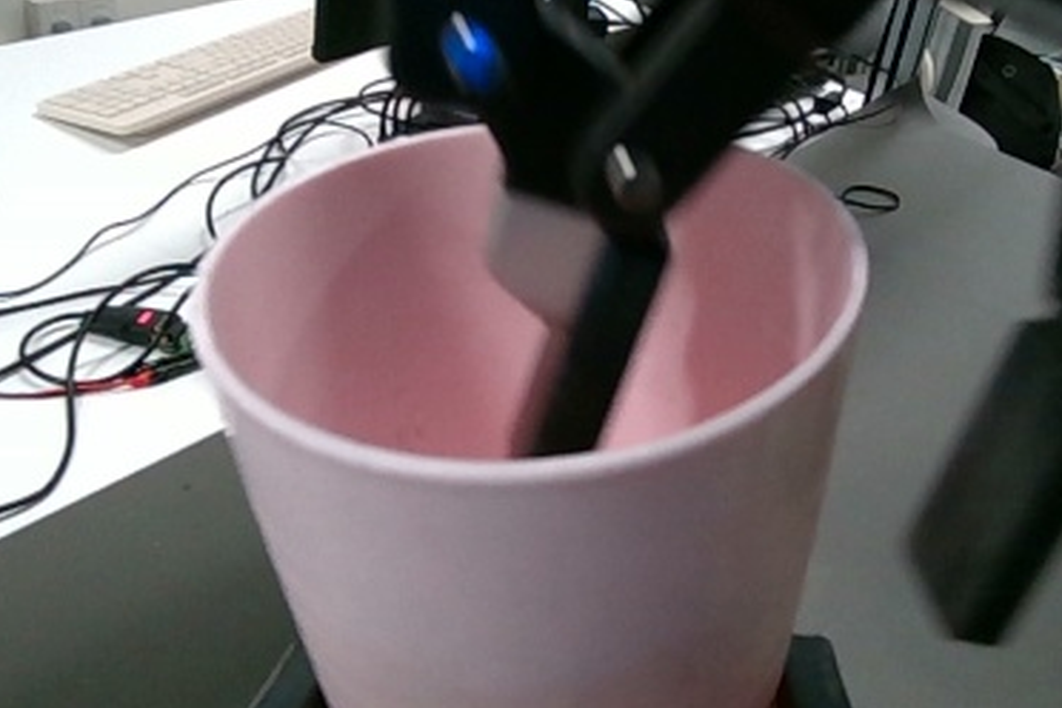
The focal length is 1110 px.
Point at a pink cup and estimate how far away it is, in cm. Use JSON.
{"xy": [546, 638], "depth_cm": 9.8}
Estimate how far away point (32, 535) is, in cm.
66.2
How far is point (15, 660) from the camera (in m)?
0.59
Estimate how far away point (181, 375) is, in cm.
80.9
